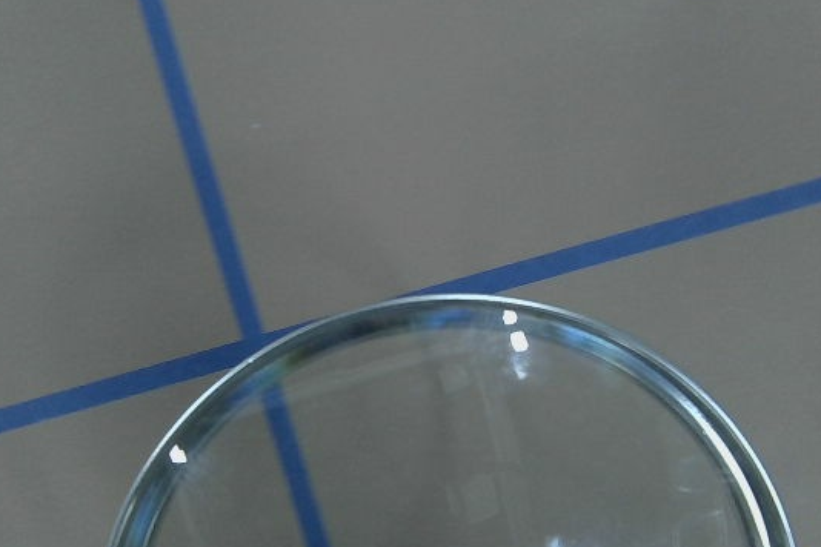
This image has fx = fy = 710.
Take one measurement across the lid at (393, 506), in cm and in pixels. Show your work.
Physical size ≈ 18.3 cm
Edges: (125, 506), (778, 506)
Size in pixels = 778 − 125 = 653 px
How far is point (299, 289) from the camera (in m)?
0.307
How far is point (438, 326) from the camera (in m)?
0.210
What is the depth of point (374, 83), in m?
0.304
